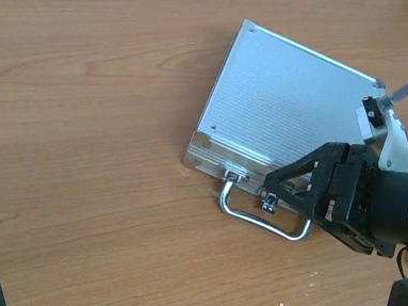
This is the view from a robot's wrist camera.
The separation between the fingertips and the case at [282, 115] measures 15.1 inches.
